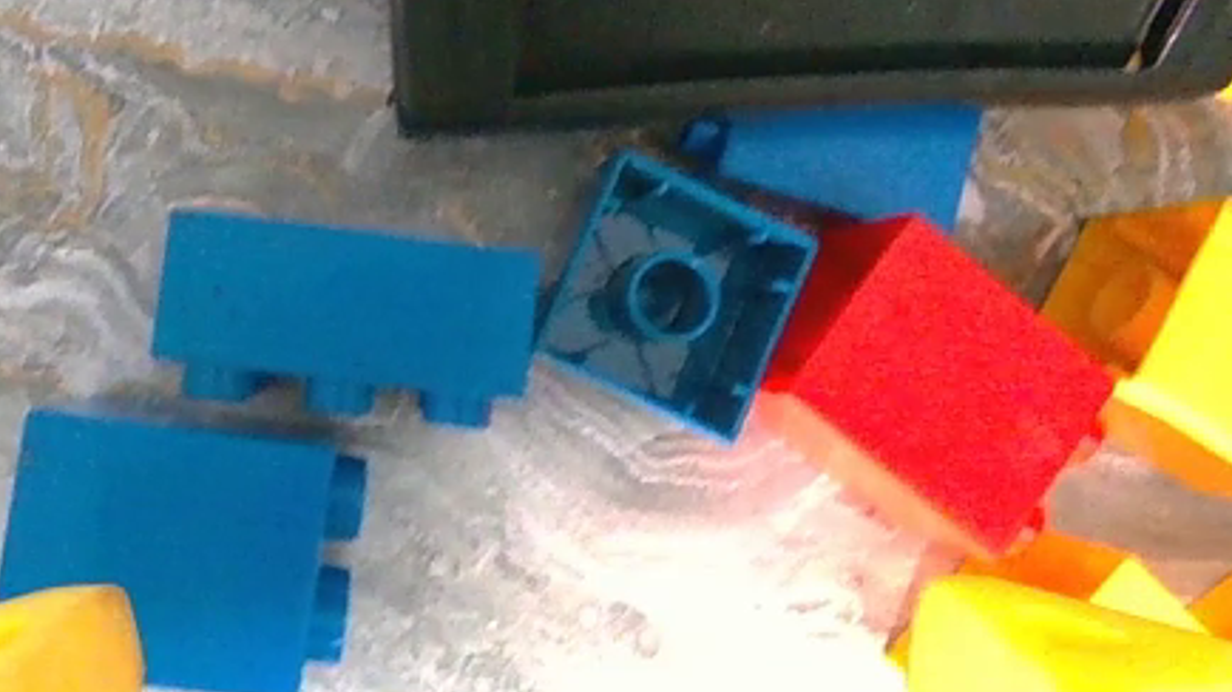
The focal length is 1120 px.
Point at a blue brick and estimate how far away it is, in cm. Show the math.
Pixel: (208, 523)
Edges: (7, 531), (348, 580)
Apparent size = sqrt((348 - 7)^2 + (580 - 531)^2) = 345 px
Actual size ≈ 4.6 cm
Depth = focal length * actual size / apparent size = 1120 * 4.6 / 345 = 14.9 cm
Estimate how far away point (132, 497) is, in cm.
13.8
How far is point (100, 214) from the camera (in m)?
0.171
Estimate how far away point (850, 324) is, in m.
0.151
